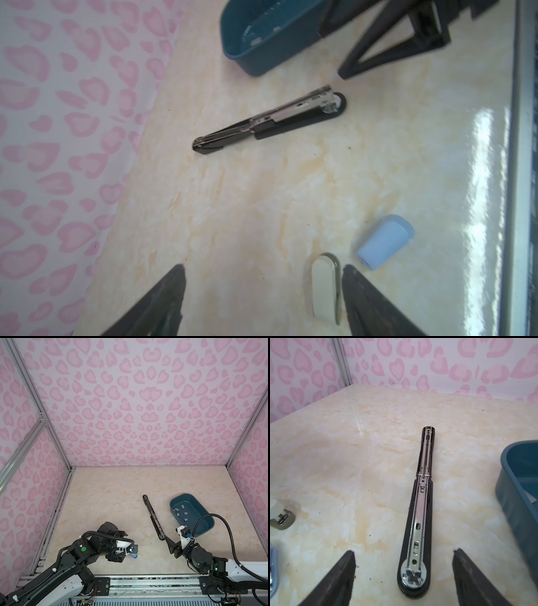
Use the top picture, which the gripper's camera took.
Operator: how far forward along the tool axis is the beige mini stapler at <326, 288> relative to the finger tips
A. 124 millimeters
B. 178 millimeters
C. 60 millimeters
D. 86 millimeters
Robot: C
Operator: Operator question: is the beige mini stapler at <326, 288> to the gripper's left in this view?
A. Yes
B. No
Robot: B
